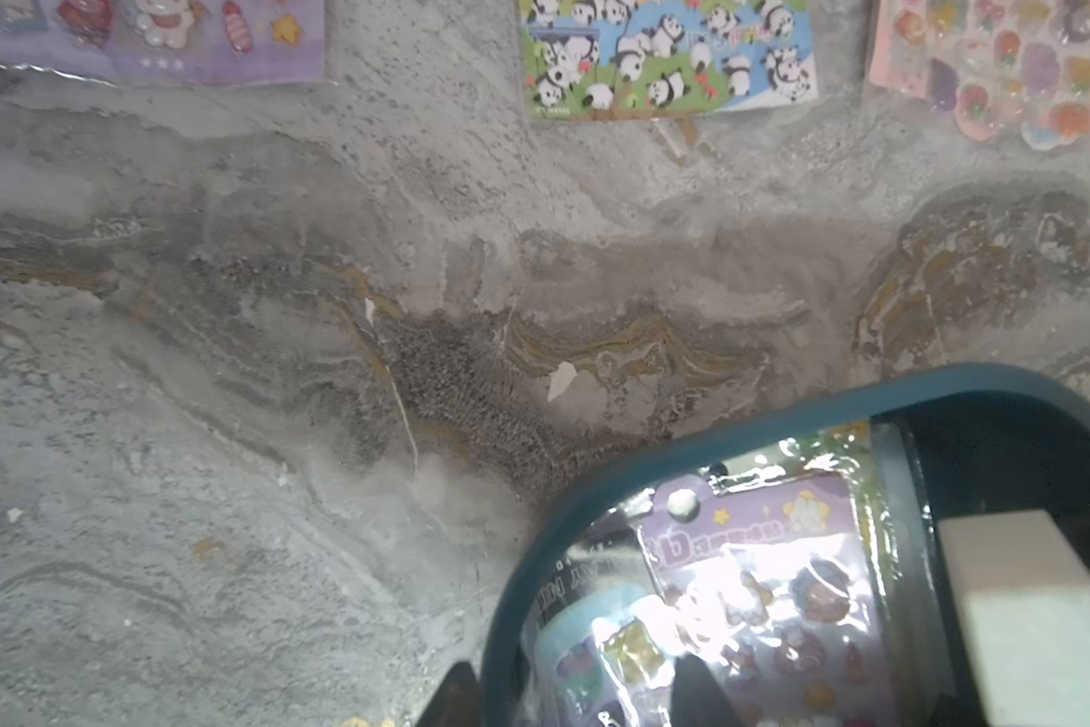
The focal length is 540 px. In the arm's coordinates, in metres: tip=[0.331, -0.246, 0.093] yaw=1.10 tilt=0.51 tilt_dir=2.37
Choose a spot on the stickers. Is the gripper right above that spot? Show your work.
Stickers: at (688, 617)
Where the gripper would land: (537, 550)
Offset right in the picture ≈ 0.041 m
Offset up in the picture ≈ -0.014 m
Picture right, in the arm's axes = (cos(yaw), sin(yaw)) = (cos(1.10), sin(1.10)) = (0.454, 0.891)
Picture up, in the arm's axes = (-sin(yaw), cos(yaw)) = (-0.891, 0.454)
Move = offset right × picture right + offset up × picture up = 0.041 × (0.454, 0.891) + (-0.014) × (-0.891, 0.454) = (0.031, 0.030) m
Target = tip + move = (0.331, -0.246) + (0.031, 0.030) = (0.362, -0.216) m
Length of the move = √(0.031² + 0.030²) = 0.043 m
Lined up (within 0.02 m)? 0.043 ≥ 0.02, so no
